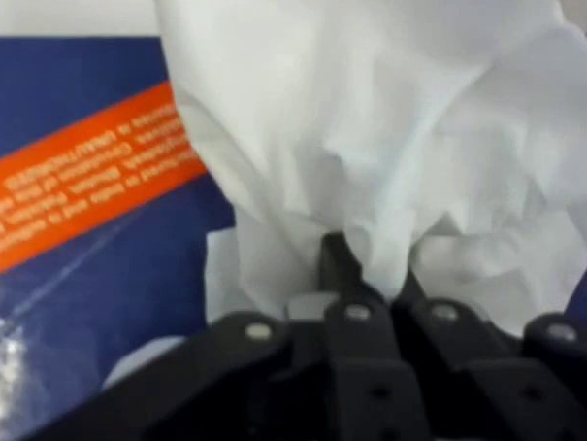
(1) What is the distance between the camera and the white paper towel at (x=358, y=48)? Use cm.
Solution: 16 cm or so.
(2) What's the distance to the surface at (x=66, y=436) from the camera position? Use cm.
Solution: The surface at (x=66, y=436) sits about 9 cm away.
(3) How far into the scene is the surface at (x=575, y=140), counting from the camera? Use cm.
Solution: It's about 16 cm away.
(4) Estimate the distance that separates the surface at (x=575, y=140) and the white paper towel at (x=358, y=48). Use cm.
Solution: The distance is about 5 cm.
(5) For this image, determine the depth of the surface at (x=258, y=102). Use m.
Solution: Roughly 0.15 m.
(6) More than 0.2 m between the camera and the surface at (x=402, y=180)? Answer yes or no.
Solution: no
